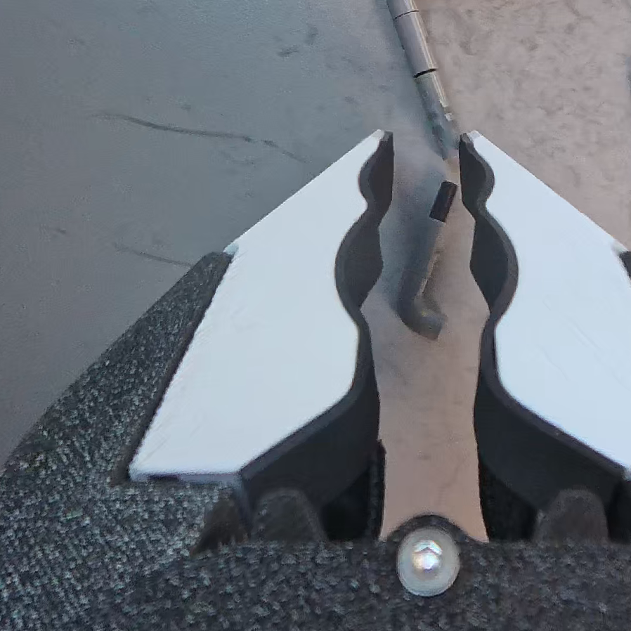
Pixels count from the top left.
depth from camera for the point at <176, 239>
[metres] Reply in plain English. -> The point at <176, 239> sits about 0.172 meters away.
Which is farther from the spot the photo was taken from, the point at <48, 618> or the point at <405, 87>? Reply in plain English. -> The point at <405, 87>, it's more distant.
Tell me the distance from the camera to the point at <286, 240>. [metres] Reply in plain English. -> About 0.100 meters from the camera.
